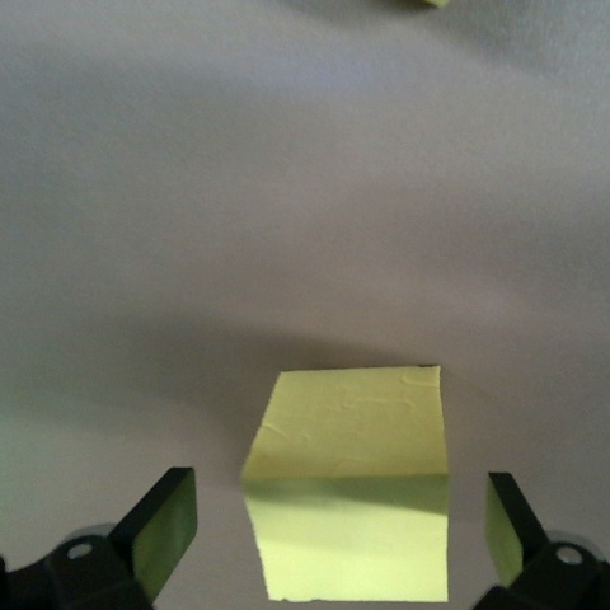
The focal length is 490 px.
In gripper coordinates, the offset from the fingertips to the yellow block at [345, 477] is 0.2 cm right, 1.6 cm up and 2.1 cm back.
